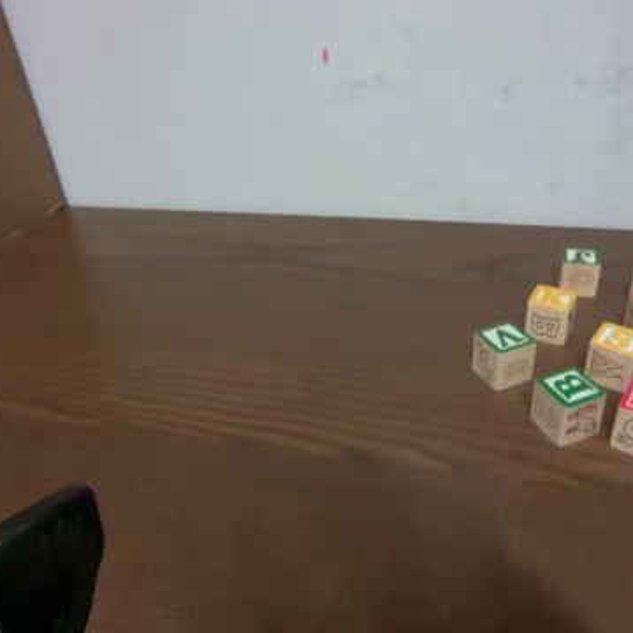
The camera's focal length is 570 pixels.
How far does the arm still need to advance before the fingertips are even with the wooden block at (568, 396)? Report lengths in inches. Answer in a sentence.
For the fingertips to be even with the wooden block at (568, 396), the arm must advance 7.8 in.

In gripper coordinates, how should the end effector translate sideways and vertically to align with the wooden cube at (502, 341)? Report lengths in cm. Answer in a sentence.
To center the wooden cube at (502, 341) on the tool axis, the gripper moves 8.4 cm to the right and 10.5 cm down.

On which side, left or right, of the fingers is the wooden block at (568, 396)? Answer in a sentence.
With respect to the fingers, the wooden block at (568, 396) is located on the right.

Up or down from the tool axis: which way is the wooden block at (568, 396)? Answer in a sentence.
In the gripper frame, pointing straight at the wooden block at (568, 396) requires the gripper to move down.

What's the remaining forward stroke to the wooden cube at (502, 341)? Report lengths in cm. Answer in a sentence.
Moving straight along its axis, the tool tip reaches the level of the wooden cube at (502, 341) after 25.4 cm.

